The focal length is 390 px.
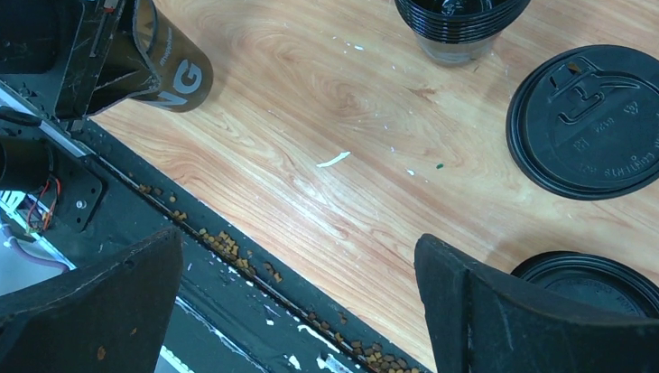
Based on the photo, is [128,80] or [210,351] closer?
[128,80]

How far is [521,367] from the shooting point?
0.072 metres

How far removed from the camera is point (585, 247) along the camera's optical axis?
0.311 m

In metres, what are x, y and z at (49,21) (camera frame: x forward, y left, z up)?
(0.191, 0.144, 0.085)

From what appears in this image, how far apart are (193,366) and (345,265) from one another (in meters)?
0.197

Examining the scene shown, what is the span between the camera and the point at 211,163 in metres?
0.401

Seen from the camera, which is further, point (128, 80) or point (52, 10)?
point (128, 80)

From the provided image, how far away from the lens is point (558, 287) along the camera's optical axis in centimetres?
26.0

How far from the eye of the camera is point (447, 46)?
260mm

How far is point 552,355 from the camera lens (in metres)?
0.063

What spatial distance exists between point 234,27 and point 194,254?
241 millimetres

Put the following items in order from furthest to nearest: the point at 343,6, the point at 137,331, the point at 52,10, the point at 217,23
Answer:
1. the point at 217,23
2. the point at 343,6
3. the point at 52,10
4. the point at 137,331

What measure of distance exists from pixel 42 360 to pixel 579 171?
25.2cm

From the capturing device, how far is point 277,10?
0.386m

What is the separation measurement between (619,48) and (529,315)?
217mm

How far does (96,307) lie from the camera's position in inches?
3.49

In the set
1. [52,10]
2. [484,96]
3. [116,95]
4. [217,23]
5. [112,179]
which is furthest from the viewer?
[112,179]

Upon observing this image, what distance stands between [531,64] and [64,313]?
35.6 centimetres

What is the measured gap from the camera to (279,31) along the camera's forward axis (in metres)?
0.385

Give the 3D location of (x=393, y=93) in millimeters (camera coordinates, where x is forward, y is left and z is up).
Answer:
(354, -57, 84)

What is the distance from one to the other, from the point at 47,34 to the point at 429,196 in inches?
11.43

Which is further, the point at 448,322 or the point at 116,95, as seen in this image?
the point at 116,95

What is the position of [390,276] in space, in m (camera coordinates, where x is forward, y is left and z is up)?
(0.350, -0.054, -0.081)
